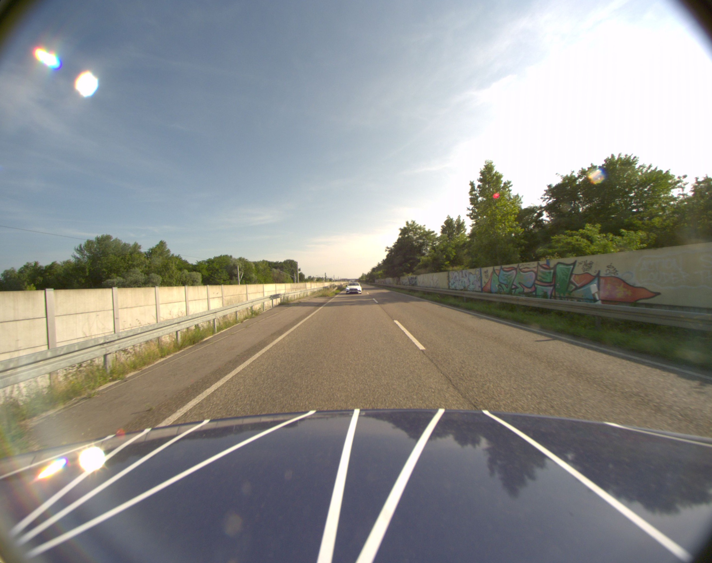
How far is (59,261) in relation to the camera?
78.4m

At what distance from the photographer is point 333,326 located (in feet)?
29.9

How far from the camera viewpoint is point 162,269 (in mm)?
61476

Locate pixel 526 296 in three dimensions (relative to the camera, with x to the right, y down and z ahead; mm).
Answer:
(8396, 598, 12398)

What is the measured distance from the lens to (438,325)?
8.85 m

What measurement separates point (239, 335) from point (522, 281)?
13217 mm

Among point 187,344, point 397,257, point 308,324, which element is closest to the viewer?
point 187,344

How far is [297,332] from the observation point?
840cm

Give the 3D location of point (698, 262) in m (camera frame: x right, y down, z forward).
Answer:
(8.41, -0.53, 6.15)

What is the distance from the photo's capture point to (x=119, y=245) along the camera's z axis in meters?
62.9

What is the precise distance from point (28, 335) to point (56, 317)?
3.13 feet

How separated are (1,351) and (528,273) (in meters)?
20.5

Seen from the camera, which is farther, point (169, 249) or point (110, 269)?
point (169, 249)

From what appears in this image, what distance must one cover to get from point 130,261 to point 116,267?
2.88m

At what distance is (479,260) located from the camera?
24397 mm

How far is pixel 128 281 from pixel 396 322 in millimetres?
67894

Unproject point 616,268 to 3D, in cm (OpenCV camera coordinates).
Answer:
(838, -50, 809)

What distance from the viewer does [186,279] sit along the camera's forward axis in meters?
68.5

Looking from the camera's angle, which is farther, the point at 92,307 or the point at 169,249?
the point at 169,249

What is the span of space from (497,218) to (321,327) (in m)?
19.2

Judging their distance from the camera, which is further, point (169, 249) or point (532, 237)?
point (169, 249)

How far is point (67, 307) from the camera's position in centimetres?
988

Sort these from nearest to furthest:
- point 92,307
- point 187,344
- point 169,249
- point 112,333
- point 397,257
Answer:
point 187,344 → point 92,307 → point 112,333 → point 397,257 → point 169,249
